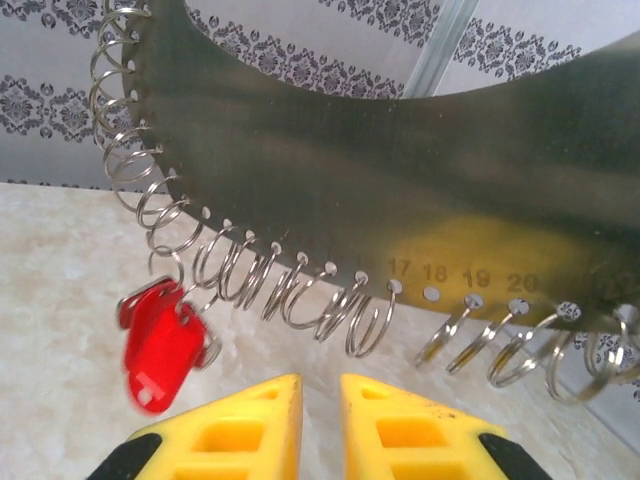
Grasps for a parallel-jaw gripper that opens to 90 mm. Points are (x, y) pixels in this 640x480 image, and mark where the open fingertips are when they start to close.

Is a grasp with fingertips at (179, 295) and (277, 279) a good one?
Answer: No

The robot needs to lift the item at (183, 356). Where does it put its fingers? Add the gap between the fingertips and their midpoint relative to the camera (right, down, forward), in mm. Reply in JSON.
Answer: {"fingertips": [[66, 318], [258, 379]], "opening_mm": 76, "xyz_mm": [-60, 41, 151]}

